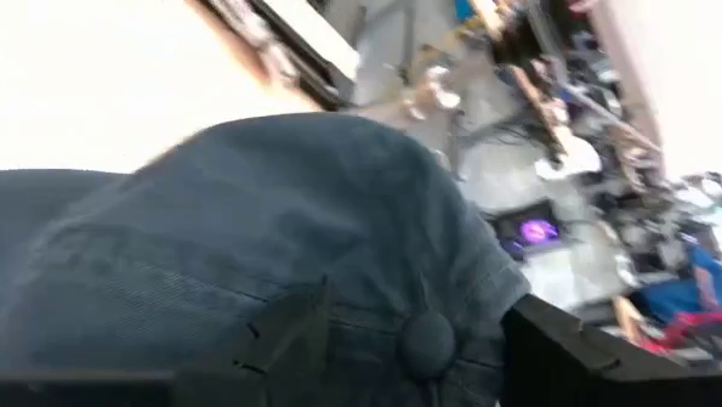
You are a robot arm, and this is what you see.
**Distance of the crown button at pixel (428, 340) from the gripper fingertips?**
about 2.6cm

